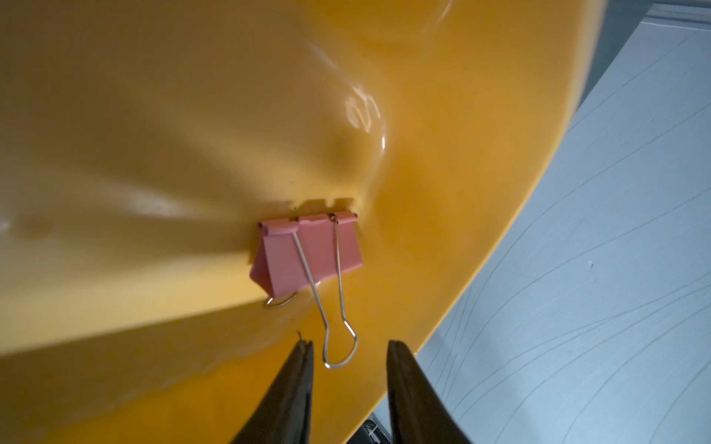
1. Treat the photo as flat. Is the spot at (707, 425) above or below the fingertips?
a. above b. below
b. below
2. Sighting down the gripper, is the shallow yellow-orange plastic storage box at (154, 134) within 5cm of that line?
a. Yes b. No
b. No
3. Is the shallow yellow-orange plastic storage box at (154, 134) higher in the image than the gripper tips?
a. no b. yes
b. yes
